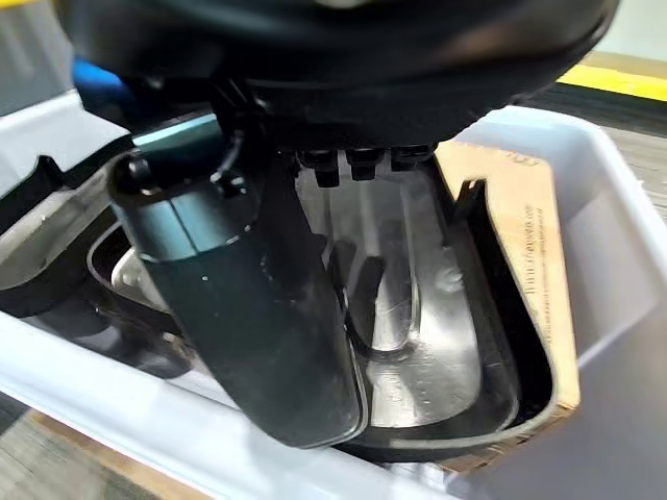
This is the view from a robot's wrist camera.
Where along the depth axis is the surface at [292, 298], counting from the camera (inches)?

2.8 in

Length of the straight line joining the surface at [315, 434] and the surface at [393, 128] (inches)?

3.6 in

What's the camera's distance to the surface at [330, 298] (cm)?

8.6 cm

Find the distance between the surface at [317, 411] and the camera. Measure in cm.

9.1 cm

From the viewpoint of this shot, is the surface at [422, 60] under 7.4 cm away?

yep

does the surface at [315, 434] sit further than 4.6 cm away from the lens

yep

